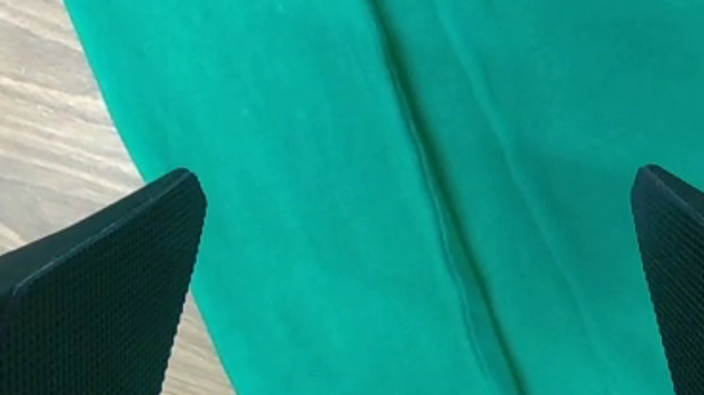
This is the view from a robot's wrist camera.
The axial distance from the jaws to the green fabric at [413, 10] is 9.8 cm.
